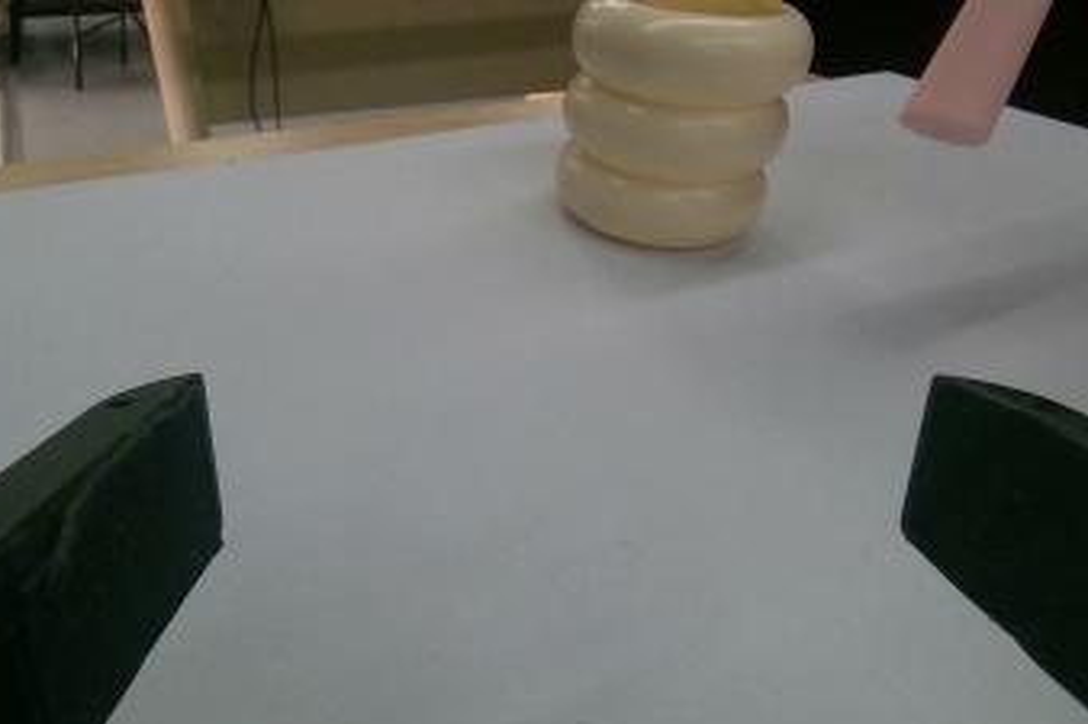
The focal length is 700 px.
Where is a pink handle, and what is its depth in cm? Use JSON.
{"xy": [960, 91], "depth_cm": 24.4}
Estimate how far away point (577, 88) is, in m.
0.315
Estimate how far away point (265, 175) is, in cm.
37.6
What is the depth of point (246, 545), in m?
0.185
